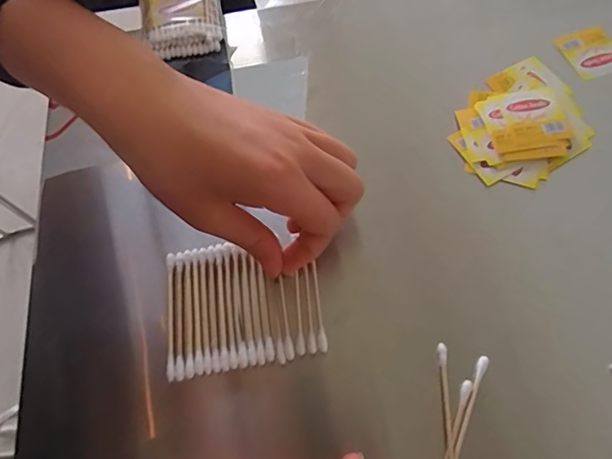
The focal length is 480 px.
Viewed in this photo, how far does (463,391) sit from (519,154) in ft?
0.491

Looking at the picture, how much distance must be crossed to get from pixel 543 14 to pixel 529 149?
0.406 ft

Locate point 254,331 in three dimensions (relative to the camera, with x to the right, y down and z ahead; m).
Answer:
(-0.028, 0.056, 0.267)

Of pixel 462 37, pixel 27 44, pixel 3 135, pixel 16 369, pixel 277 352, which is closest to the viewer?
pixel 27 44

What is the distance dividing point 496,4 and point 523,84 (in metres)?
0.074

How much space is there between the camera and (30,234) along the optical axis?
0.844m

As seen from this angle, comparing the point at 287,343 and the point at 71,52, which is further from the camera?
the point at 287,343

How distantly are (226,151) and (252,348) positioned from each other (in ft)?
0.359

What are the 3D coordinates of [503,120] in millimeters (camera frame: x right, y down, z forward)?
(130, -72, 309)

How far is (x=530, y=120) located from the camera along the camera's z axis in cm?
30.7

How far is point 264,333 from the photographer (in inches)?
10.48

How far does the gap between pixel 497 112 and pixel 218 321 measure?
0.222 m

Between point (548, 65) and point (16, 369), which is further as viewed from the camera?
point (16, 369)

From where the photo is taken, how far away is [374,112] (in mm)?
430

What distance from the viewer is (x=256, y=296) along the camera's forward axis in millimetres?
277

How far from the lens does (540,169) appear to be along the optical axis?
0.297m

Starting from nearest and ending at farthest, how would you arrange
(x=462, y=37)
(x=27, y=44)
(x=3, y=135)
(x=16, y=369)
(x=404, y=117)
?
(x=27, y=44), (x=462, y=37), (x=404, y=117), (x=16, y=369), (x=3, y=135)

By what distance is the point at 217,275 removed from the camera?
0.285m

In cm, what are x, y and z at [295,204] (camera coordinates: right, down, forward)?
(-0.5, -1.2, 23.3)

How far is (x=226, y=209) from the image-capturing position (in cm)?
24.2

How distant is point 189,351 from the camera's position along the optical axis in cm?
26.6

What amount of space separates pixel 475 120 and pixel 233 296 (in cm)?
19.3

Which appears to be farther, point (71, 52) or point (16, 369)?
point (16, 369)
